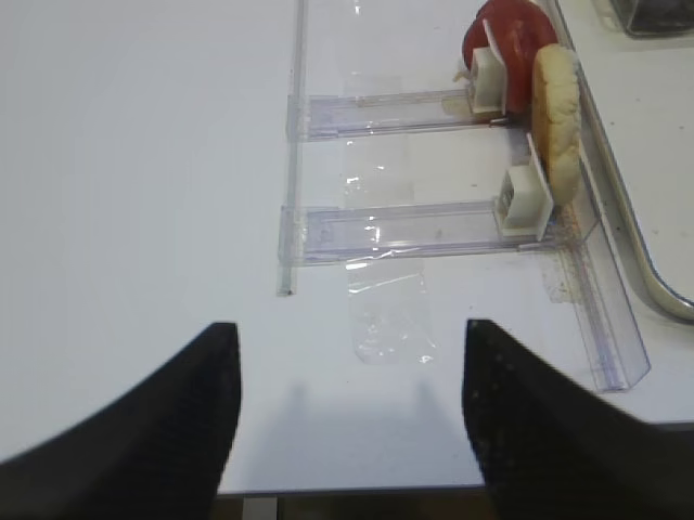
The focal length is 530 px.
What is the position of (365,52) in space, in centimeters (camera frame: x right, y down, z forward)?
(1.4, -14.4, 41.9)

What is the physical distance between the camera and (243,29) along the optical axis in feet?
1.466

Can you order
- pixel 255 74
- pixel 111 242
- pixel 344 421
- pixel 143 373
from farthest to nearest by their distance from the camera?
pixel 255 74 > pixel 111 242 > pixel 143 373 > pixel 344 421

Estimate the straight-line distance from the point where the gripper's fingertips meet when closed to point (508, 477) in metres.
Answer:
0.041

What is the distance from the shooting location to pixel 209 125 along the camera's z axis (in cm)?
38.8

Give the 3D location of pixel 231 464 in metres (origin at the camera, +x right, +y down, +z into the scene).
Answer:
(-0.057, 0.111, 0.259)

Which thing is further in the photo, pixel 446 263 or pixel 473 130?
pixel 473 130

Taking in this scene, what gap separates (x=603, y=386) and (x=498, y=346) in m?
0.200

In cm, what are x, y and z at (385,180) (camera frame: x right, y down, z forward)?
(2.4, -3.6, 34.7)

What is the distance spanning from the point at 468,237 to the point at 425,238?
26mm

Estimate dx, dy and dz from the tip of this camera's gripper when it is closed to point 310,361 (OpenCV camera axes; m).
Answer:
(-0.021, 0.040, 0.163)

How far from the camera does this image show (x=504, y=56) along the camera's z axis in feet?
1.067

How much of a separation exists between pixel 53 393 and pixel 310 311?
0.469 ft

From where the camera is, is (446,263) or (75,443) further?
(446,263)

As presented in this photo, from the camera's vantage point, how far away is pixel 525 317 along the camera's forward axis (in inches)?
11.35

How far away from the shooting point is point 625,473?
6.0cm

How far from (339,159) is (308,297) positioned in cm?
10.4

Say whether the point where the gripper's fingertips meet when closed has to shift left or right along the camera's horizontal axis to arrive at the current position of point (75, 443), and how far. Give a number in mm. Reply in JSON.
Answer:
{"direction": "left", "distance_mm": 37}

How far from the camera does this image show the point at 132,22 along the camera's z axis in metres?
0.466

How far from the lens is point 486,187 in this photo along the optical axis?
338mm

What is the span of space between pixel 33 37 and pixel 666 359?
0.532 m

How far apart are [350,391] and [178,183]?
0.606 ft

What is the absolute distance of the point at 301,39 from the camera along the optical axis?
17.09 inches

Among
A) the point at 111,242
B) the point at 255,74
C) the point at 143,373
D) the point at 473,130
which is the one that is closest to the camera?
the point at 143,373

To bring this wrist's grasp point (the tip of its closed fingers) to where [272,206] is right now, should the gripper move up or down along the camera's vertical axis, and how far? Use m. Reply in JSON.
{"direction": "up", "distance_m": 0.046}

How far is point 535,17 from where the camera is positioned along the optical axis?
1.085 ft
